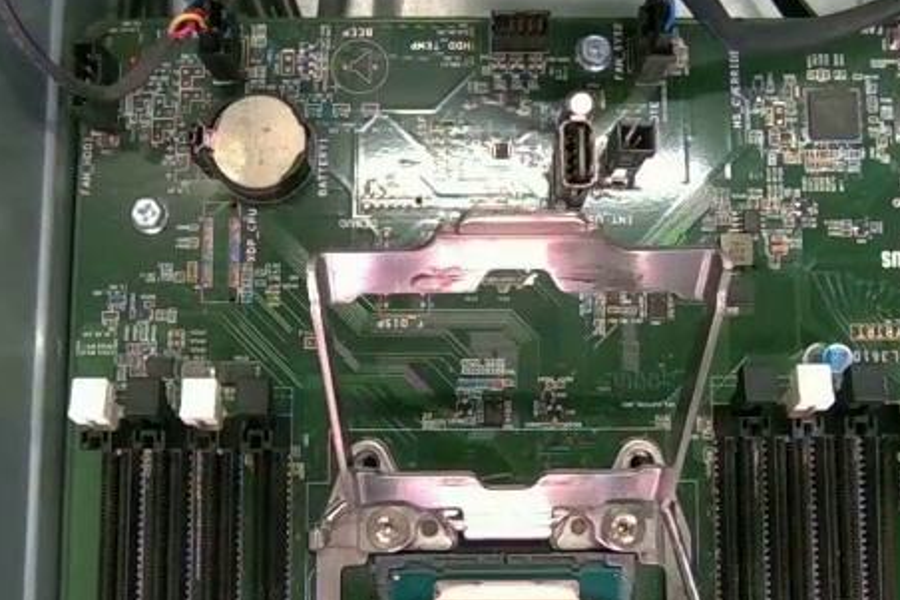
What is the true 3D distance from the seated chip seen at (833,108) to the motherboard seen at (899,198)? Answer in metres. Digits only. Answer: 0.024
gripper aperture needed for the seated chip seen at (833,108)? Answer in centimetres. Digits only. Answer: 1.2
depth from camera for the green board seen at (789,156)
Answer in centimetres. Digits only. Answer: 16.9
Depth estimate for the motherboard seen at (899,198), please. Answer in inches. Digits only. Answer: 6.6
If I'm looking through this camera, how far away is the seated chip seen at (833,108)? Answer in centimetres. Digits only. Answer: 16.9
